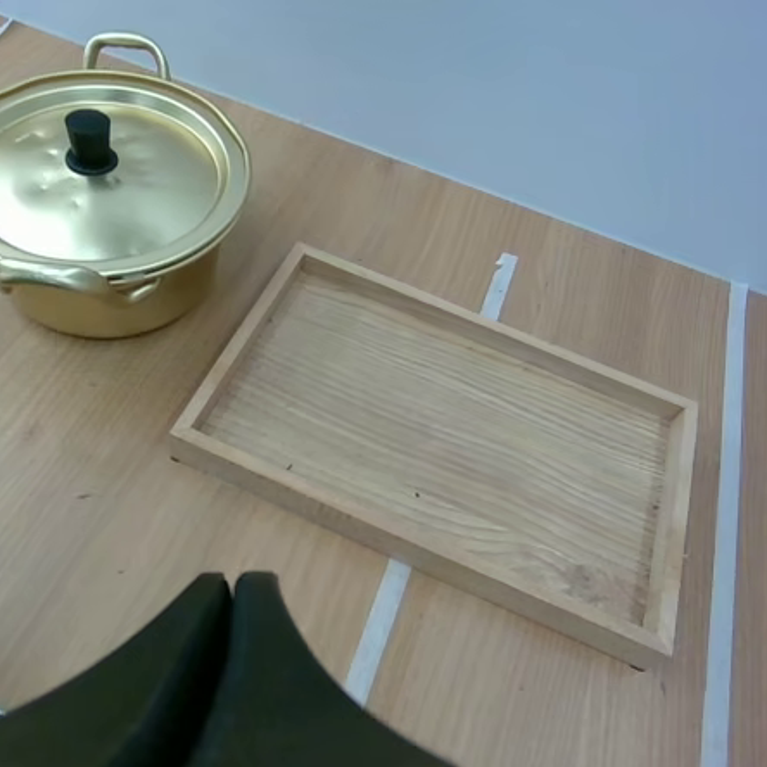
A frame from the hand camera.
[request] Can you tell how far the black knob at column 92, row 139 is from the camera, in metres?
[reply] 0.339
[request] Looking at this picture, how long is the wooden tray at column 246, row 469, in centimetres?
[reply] 26.0
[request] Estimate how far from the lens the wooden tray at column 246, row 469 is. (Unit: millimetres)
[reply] 332
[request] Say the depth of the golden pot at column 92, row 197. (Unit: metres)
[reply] 0.346
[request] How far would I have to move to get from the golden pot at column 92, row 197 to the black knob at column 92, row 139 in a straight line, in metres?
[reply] 0.029
